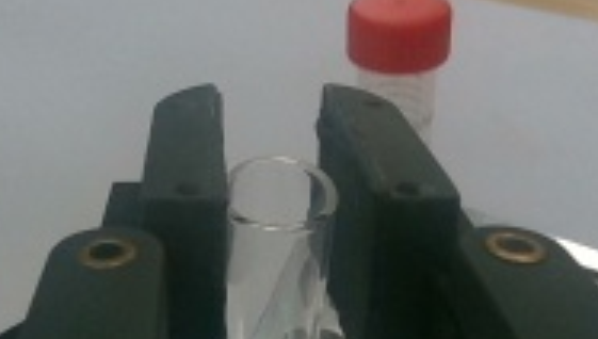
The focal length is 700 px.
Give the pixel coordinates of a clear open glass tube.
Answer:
(270, 315)

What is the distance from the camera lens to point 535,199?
30.0 cm

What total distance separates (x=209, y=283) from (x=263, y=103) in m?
0.274

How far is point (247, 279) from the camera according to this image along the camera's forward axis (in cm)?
8.6

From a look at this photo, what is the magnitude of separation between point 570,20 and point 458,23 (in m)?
0.065

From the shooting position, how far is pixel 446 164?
0.316m

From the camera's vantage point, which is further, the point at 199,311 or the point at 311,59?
the point at 311,59

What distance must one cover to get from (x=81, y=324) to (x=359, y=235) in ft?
0.119

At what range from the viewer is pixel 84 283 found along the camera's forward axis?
6.6 centimetres

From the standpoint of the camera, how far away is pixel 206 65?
0.374 metres

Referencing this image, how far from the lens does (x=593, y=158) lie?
325 mm

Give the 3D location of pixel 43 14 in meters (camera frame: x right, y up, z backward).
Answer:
(-0.158, 0.096, -0.414)

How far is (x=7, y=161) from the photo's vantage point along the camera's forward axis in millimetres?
305

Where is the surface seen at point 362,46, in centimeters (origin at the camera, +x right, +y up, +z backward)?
(1.2, 2.5, -14.3)

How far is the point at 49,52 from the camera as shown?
37.9 centimetres

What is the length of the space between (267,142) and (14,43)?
173mm

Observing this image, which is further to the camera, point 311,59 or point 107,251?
point 311,59

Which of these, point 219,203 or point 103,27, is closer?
point 219,203
